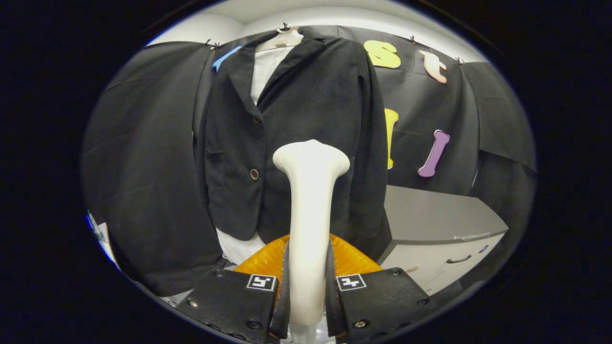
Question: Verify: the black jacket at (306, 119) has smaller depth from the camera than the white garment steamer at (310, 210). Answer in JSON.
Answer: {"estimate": false}

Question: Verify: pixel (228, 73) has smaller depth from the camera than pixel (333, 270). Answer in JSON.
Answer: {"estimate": false}

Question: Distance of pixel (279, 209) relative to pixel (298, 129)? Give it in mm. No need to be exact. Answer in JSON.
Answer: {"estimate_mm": 182}

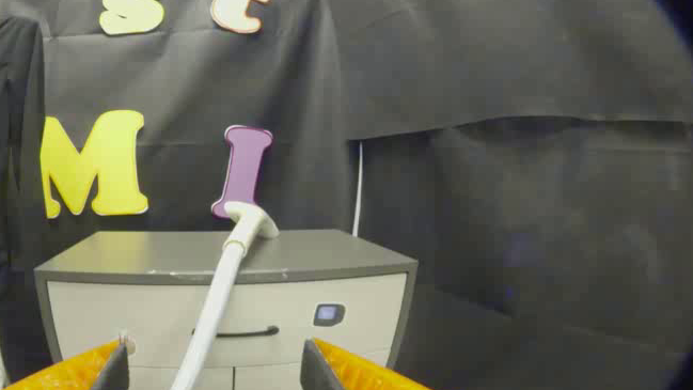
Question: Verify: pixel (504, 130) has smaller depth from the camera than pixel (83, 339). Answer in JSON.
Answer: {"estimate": false}

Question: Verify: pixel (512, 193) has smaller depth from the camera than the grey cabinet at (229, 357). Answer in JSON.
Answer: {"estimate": false}

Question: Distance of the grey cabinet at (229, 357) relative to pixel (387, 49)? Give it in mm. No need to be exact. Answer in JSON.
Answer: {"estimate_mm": 863}

